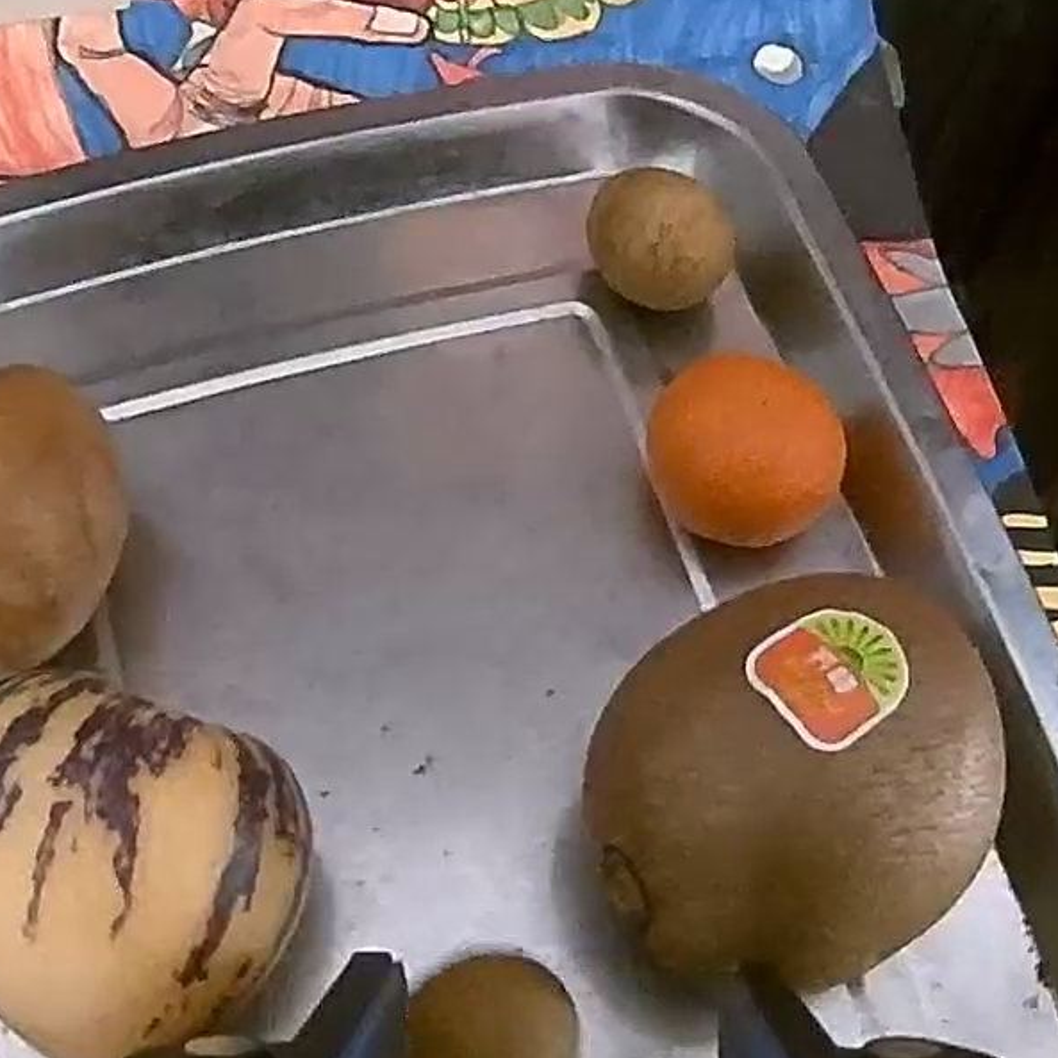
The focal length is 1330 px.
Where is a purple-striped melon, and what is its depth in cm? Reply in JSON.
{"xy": [116, 866], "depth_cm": 15.3}
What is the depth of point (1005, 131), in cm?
98.6
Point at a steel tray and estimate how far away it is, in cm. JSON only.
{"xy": [375, 223], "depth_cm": 25.2}
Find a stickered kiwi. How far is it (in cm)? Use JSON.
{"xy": [794, 785], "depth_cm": 16.7}
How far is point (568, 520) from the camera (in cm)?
23.4
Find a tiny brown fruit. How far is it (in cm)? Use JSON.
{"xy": [661, 241], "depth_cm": 23.4}
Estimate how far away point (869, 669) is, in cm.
17.2
